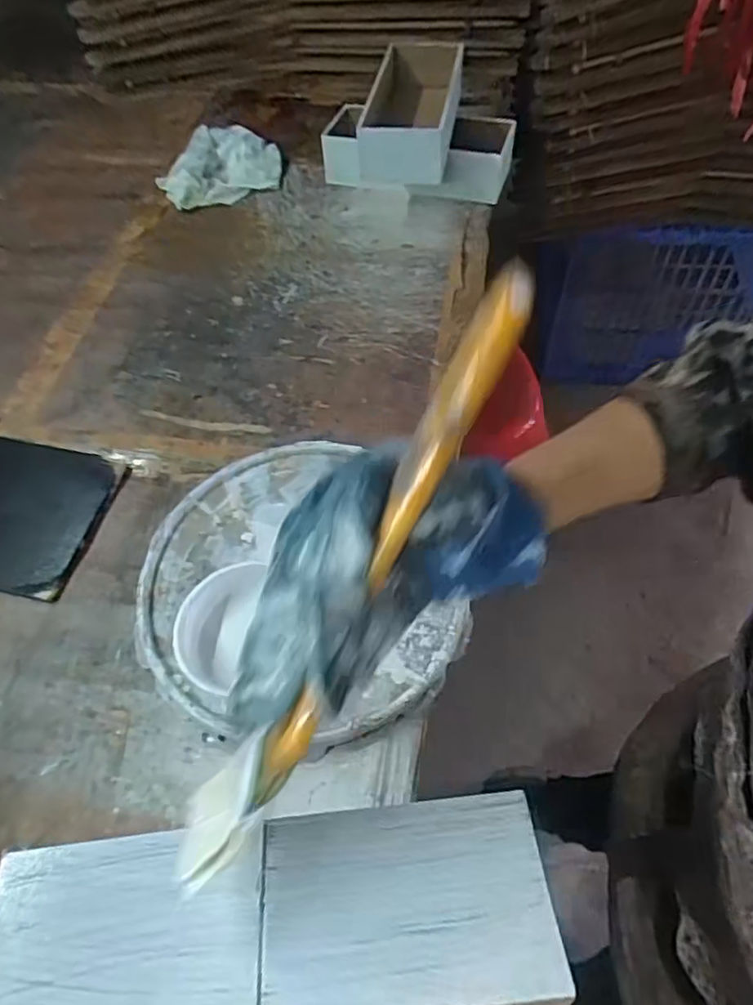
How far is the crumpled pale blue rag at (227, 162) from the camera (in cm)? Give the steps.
Edges: (155, 180), (283, 163)
Physical size ≈ 19.3 cm
Size in the image = √((283 − 155)² + (180 − 163)²) = 129 px
Focal length ≈ 620 px
Depth = focal length × physical size ÷ size in the image = 620 × 19.3 ÷ 129 = 92.8 cm
